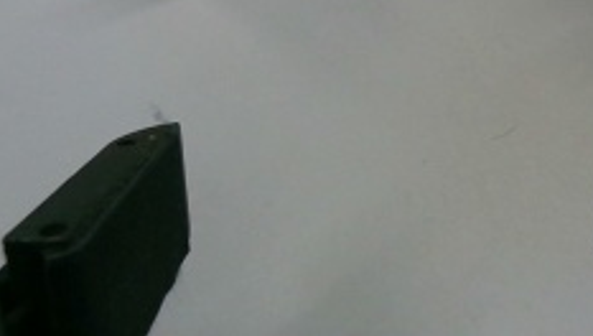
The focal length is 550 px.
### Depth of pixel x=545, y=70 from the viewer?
About 26.8 centimeters from the camera.

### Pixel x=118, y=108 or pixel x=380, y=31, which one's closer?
That would be pixel x=118, y=108.

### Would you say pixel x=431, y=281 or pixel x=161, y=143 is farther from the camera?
Pixel x=431, y=281 is farther.

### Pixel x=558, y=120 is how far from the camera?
Roughly 24.5 centimeters from the viewpoint.

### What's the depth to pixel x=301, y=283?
The depth is 18.2 centimeters.

